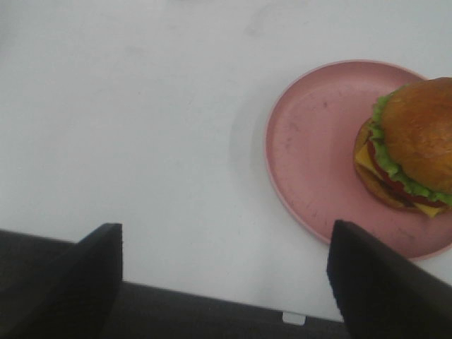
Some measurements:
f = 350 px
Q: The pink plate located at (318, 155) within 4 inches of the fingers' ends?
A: no
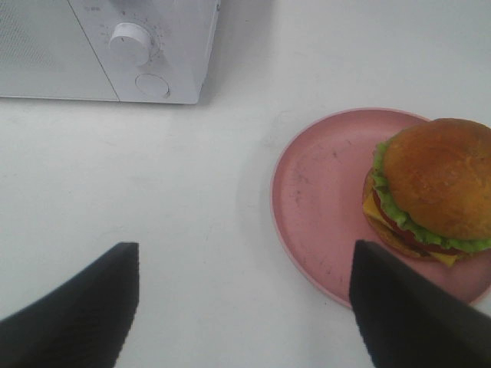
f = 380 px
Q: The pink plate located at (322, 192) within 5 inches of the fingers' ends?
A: no
